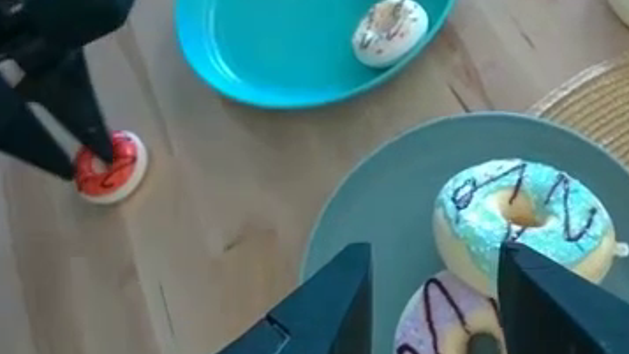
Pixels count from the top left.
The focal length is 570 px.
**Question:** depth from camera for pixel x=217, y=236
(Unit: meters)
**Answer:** approx. 0.356m

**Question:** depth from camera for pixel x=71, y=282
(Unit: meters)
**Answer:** approx. 0.380m

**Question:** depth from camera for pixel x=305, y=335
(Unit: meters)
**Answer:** approx. 0.070m

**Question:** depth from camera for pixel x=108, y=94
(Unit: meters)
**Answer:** approx. 0.435m

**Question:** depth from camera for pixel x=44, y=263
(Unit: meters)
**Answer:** approx. 0.393m

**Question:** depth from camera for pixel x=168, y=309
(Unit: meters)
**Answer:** approx. 0.349m

